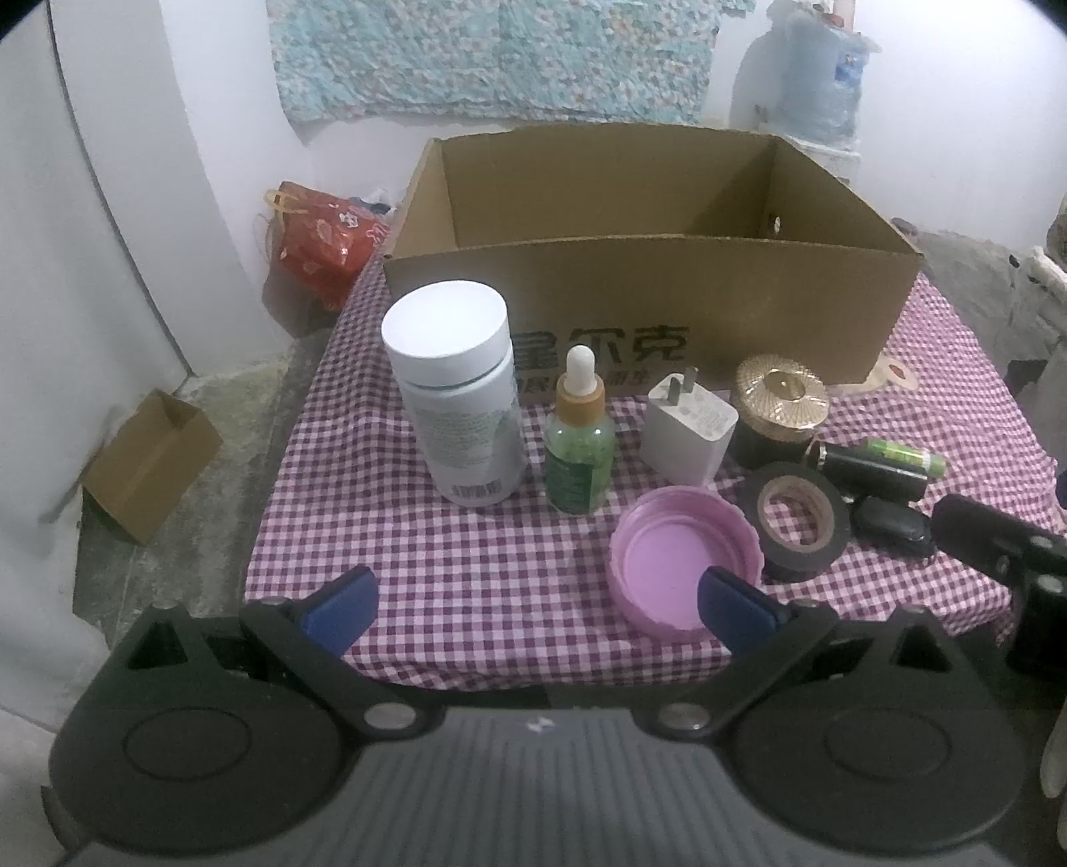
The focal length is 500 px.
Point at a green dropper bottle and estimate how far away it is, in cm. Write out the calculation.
Location: (579, 441)
Endpoints: (543, 430), (614, 430)
Span in the image = 614 - 543 = 71 px
Physical span ≈ 3.3 cm
Distance from the camera = focal length * physical span / span in the image = 500 * 3.3 / 71 = 23.2 cm
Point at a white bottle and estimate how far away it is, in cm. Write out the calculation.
Location: (461, 401)
Endpoints: (404, 403), (515, 385)
Span in the image = sqrt((515 - 404)^2 + (403 - 385)^2) = 112 px
Physical span ≈ 5.2 cm
Distance from the camera = focal length * physical span / span in the image = 500 * 5.2 / 112 = 23.2 cm
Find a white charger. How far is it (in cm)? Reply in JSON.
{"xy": [691, 427], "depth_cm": 24.6}
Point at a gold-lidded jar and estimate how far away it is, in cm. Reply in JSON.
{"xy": [777, 417], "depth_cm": 25.2}
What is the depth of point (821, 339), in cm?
27.9
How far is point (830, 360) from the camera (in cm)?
29.7
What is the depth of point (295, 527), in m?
0.276
